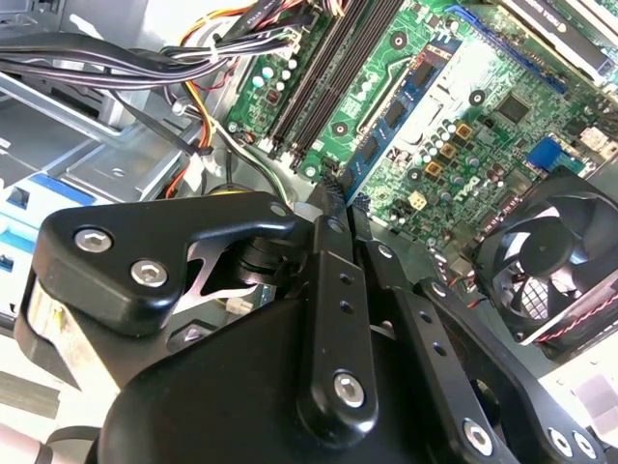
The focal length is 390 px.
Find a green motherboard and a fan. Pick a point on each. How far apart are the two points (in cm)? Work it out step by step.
Green motherboard: pixel (482, 146), depth ≈ 30.7 cm
Fan: pixel (550, 270), depth ≈ 23.1 cm
Difference across the image ≈ 9.2 cm
Depth difference = 30.7 − 23.1 = 7.6 cm
Straight-line distance = √(difference across the image² + depth difference²) = √(9.2² + 7.6²) = 11.9 cm
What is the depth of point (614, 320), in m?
0.201
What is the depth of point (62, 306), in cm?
7.1
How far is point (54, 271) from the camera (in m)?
0.069
